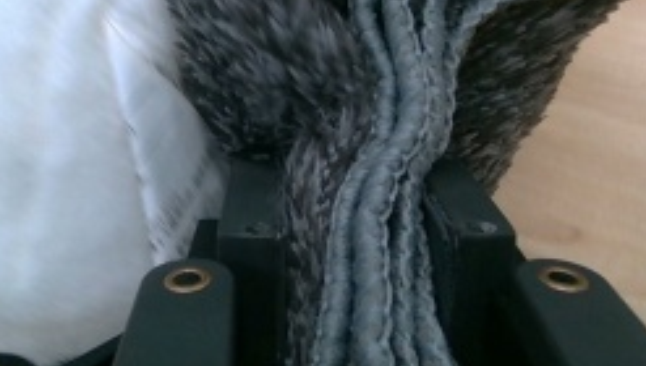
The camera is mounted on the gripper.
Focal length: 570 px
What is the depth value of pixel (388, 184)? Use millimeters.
83 millimeters.

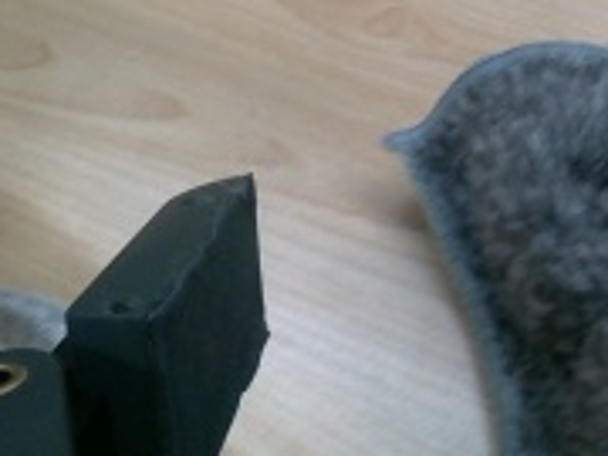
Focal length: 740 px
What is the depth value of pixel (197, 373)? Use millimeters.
81 millimeters.

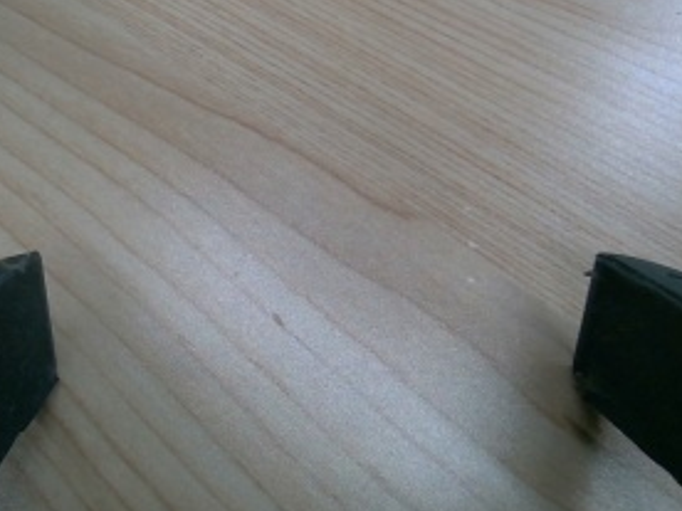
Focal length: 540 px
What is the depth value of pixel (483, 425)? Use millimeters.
96 millimeters.

